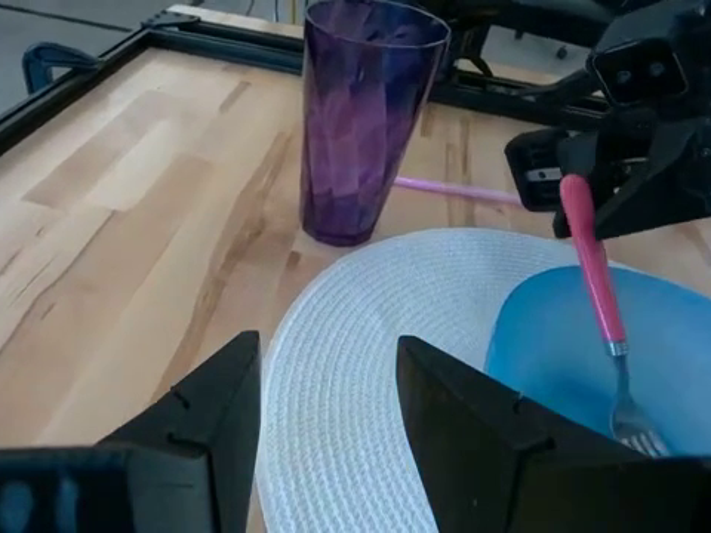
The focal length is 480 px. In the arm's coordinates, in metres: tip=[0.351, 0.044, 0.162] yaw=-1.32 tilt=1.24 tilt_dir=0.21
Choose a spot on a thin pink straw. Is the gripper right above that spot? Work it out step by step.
Thin pink straw: pixel (462, 191)
Going straight down, the gripper lands: below the picture
Offset right in the picture ≈ 0.163 m
Offset up in the picture ≈ 0.319 m
Picture right, in the arm's axes = (cos(yaw), sin(yaw)) = (cos(-1.32), sin(-1.32)) = (0.248, -0.969)
Picture up, in the arm's axes = (-sin(yaw), cos(yaw)) = (0.969, 0.248)
Move = offset right · picture right + offset up · picture up = 0.163 · (0.248, -0.969) + 0.319 · (0.969, 0.248) = (0.350, -0.079) m
Goal = tip + move = (0.351, 0.044) + (0.350, -0.079) = (0.701, -0.035) m
Distance to move = √(0.350² + (-0.079)²) = 0.359 m
Lined up (within 0.02 m)? 0.359 ≥ 0.02, so no
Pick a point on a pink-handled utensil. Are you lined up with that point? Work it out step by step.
Pink-handled utensil: pixel (631, 427)
Going straight down, the gripper lands: below the picture
Offset right in the picture ≈ 0.204 m
Offset up in the picture ≈ 0.085 m
Picture right, in the arm's axes = (cos(yaw), sin(yaw)) = (cos(-1.32), sin(-1.32)) = (0.248, -0.969)
Picture up, in the arm's axes = (-sin(yaw), cos(yaw)) = (0.969, 0.248)
Move = offset right · picture right + offset up · picture up = 0.204 · (0.248, -0.969) + 0.085 · (0.969, 0.248) = (0.133, -0.177) m
Goal = tip + move = (0.351, 0.044) + (0.133, -0.177) = (0.484, -0.133) m
Distance to move = √(0.133² + (-0.177)²) = 0.221 m
Lined up (within 0.02 m)? 0.221 ≥ 0.02, so no
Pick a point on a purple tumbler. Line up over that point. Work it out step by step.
Purple tumbler: pixel (348, 116)
Going straight down, the gripper lands: below the picture
Offset right in the picture ≈ 0.028 m
Offset up in the picture ≈ 0.214 m
Picture right, in the arm's axes = (cos(yaw), sin(yaw)) = (cos(-1.32), sin(-1.32)) = (0.248, -0.969)
Picture up, in the arm's axes = (-sin(yaw), cos(yaw)) = (0.969, 0.248)
Move = offset right · picture right + offset up · picture up = 0.028 · (0.248, -0.969) + 0.214 · (0.969, 0.248) = (0.214, 0.026) m
Goal = tip + move = (0.351, 0.044) + (0.214, 0.026) = (0.565, 0.070) m
Distance to move = √(0.214² + 0.026²) = 0.216 m
Lined up before the move (within 0.02 m)? 0.216 ≥ 0.02, so no
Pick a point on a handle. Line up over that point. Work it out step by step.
Handle: pixel (575, 190)
Going straight down, the gripper lands: below the picture
Offset right in the picture ≈ 0.153 m
Offset up in the picture ≈ 0.163 m
Picture right, in the arm's axes = (cos(yaw), sin(yaw)) = (cos(-1.32), sin(-1.32)) = (0.248, -0.969)
Picture up, in the arm's axes = (-sin(yaw), cos(yaw)) = (0.969, 0.248)
Move = offset right · picture right + offset up · picture up = 0.153 · (0.248, -0.969) + 0.163 · (0.969, 0.248) = (0.196, -0.108) m
Goal = tip + move = (0.351, 0.044) + (0.196, -0.108) = (0.547, -0.064) m
Distance to move = √(0.196² + (-0.108)²) = 0.224 m
Lined up before the move (within 0.02 m)? 0.224 ≥ 0.02, so no
